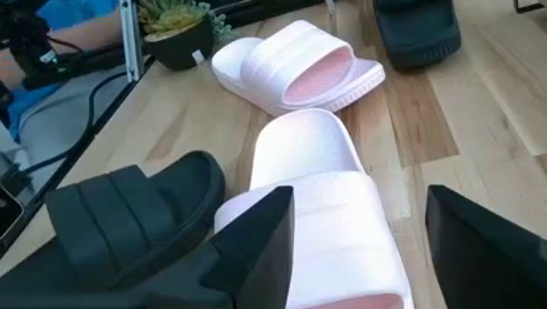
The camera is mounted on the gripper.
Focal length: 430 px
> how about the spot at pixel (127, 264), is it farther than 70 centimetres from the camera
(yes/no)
No.
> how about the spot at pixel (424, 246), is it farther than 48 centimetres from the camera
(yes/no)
No.
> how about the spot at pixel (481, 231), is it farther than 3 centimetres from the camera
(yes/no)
Yes.
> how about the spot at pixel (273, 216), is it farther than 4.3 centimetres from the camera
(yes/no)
Yes.
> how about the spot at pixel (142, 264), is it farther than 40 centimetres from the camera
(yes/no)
No.
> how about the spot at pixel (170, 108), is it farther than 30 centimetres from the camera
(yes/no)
Yes.
